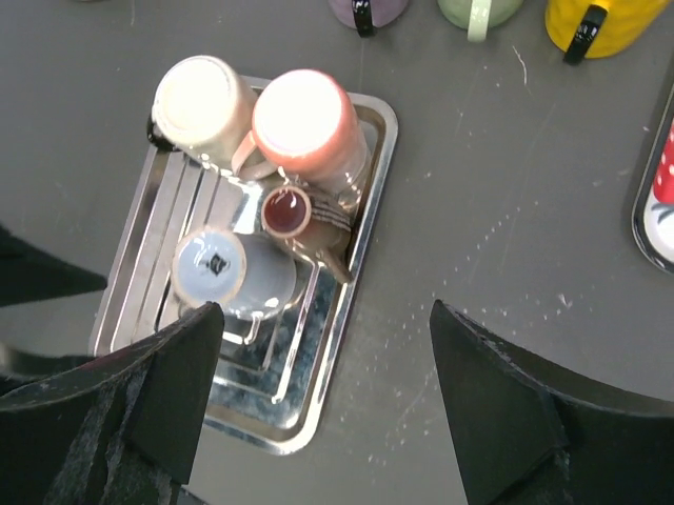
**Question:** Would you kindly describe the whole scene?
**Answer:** A silvery ribbed tray on a scuffed dark grey surface holds a cream mug, a pinkish-orange mug, a pale blue mug and a small brownish cup. Purple, green and yellow mugs are partly visible along the top, and part of a dark-rimmed item with red and white patterning shows at the right edge. Dark gripper fingers reach in from the bottom, and other dark shapes show at the left edge.

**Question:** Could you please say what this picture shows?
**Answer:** It shows a gripper's view looking down at a grey surface, with several mugs lying on a shiny metal tray and more mugs near the top edge.

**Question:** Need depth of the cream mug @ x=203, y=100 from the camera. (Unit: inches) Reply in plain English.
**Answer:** Its depth is about 13.7 inches.

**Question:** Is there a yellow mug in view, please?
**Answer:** Yes, there is a yellow mug at the top right.

